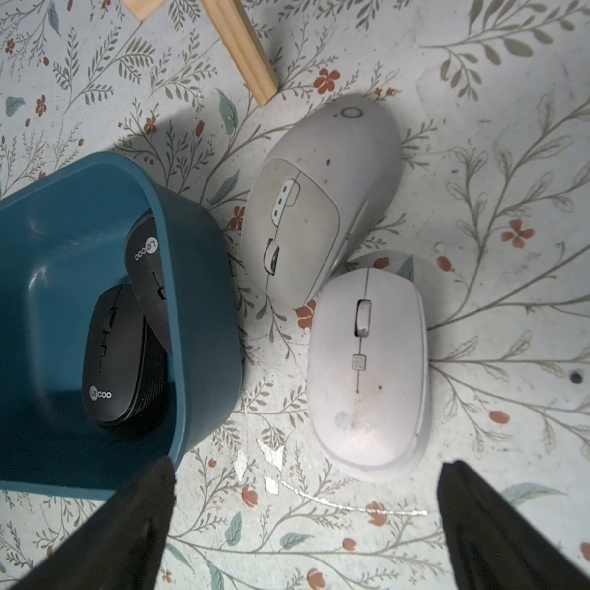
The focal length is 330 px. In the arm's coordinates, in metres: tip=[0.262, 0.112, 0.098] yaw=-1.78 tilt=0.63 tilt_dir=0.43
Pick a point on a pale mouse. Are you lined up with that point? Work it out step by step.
Pale mouse: at (368, 363)
Where the gripper would land if lowered vertically: (363, 413)
Offset right in the picture: about 0.002 m
Offset up in the picture: about 0.021 m
Picture right, in the arm's axes = (cos(yaw), sin(yaw)) = (cos(-1.78), sin(-1.78)) = (-0.208, -0.978)
Picture up, in the arm's axes = (-sin(yaw), cos(yaw)) = (0.978, -0.208)
Move = offset right * picture right + offset up * picture up = 0.002 * (-0.208, -0.978) + 0.021 * (0.978, -0.208) = (0.020, -0.006) m
Goal = tip + move = (0.262, 0.112) + (0.020, -0.006) = (0.282, 0.106) m
Length of the move = sqrt(0.020^2 + (-0.006)^2) = 0.021 m
Lined up (within 0.02 m)? 0.021 >= 0.02, so no
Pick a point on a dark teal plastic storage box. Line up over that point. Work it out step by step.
Dark teal plastic storage box: at (23, 267)
Where the gripper would land if lowered vertically: (363, 413)
Offset right in the picture: about -0.292 m
Offset up in the picture: about 0.071 m
Picture right, in the arm's axes = (cos(yaw), sin(yaw)) = (cos(-1.78), sin(-1.78)) = (-0.208, -0.978)
Picture up, in the arm's axes = (-sin(yaw), cos(yaw)) = (0.978, -0.208)
Move = offset right * picture right + offset up * picture up = -0.292 * (-0.208, -0.978) + 0.071 * (0.978, -0.208) = (0.130, 0.271) m
Goal = tip + move = (0.262, 0.112) + (0.130, 0.271) = (0.392, 0.383) m
Length of the move = sqrt(0.130^2 + 0.271^2) = 0.301 m
Lined up to begin with (within 0.02 m)? 0.301 >= 0.02, so no
